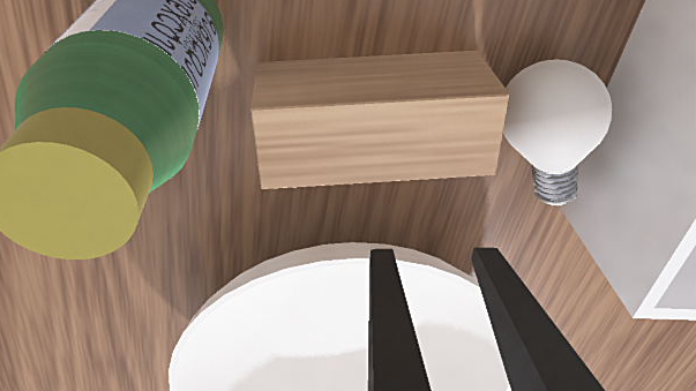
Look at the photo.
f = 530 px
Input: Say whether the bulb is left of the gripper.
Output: no
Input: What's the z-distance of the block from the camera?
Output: 17.1 centimetres
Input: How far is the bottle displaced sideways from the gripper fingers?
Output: left 7.2 centimetres
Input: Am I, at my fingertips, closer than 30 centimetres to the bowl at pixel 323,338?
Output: yes
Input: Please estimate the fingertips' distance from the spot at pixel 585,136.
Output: 8.1 centimetres
